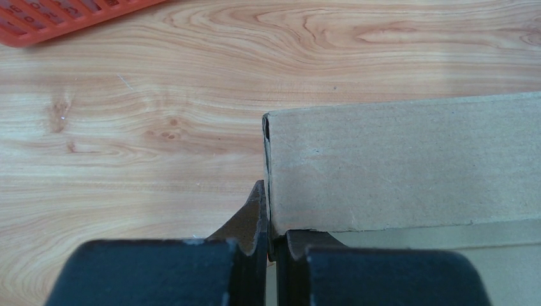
If the image were cropped to keep only x >= width / 2, would the part of the cardboard at <427, 162> be cut out? no
Would lifting the red basket at <36, 20> straight up in the picture leave it on the left side of the image? yes
